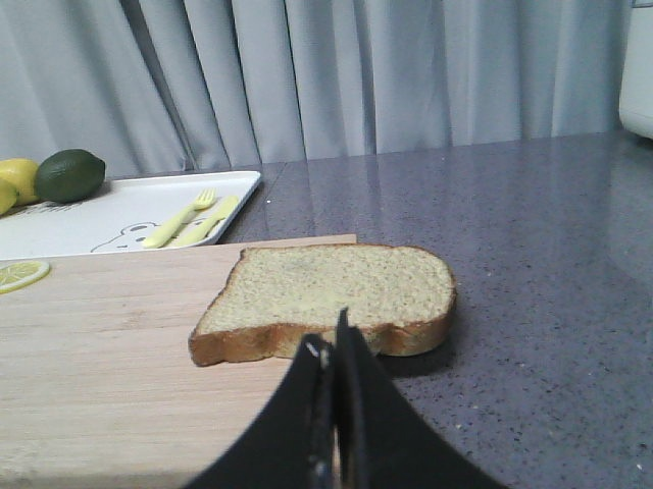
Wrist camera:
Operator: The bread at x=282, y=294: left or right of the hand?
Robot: left
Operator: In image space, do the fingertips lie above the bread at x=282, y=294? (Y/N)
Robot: N
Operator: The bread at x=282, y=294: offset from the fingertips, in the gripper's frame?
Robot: 1.1 inches to the left / 2.6 inches down / 6.5 inches forward
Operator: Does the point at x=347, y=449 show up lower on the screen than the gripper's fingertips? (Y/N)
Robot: Y
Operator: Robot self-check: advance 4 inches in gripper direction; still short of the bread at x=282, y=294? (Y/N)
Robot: Y
